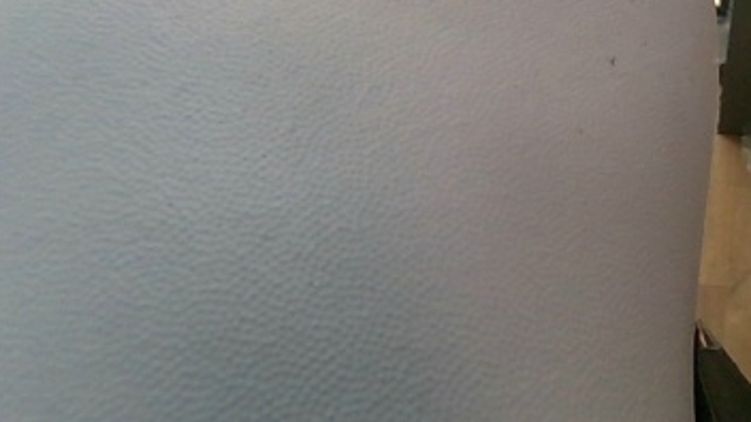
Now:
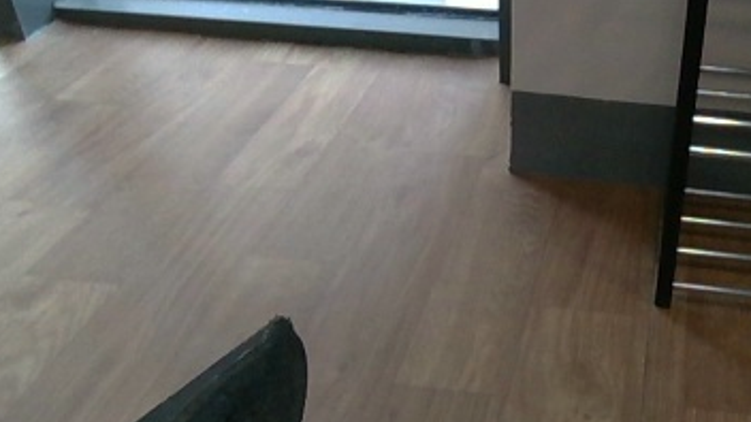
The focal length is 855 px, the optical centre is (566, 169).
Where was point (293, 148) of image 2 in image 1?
out of view
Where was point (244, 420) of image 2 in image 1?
on the gripper
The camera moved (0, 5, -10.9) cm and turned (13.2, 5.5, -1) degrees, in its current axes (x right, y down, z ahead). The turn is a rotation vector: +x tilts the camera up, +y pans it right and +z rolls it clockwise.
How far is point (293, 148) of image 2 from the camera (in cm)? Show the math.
Same point in image 1: out of view, so can't triangulate
Estimated depth ≈ 110.6 cm
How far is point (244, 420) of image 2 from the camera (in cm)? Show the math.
Same point in image 1: it moves with the camera, so can't triangulate
Estimated depth ≈ 8.3 cm
